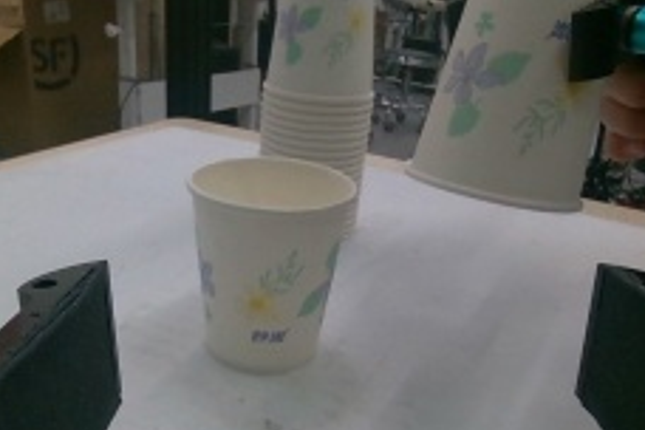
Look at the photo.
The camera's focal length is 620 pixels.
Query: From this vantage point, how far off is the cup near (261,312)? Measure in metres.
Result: Roughly 0.256 metres from the viewpoint.
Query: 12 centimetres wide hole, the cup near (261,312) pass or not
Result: Yes.
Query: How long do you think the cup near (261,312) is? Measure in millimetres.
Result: About 101 millimetres, I think.
